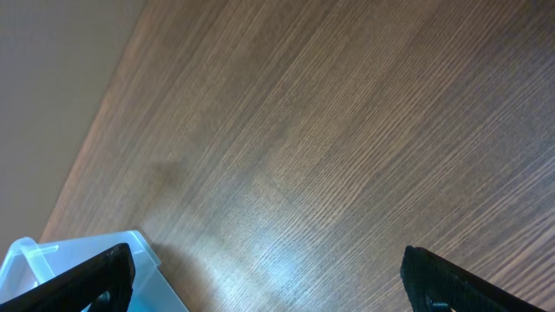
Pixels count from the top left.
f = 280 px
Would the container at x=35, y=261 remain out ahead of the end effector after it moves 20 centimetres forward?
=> no
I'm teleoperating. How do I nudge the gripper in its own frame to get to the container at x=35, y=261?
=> left 24.4 centimetres, down 14.5 centimetres, forward 14.0 centimetres
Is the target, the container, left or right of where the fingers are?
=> left
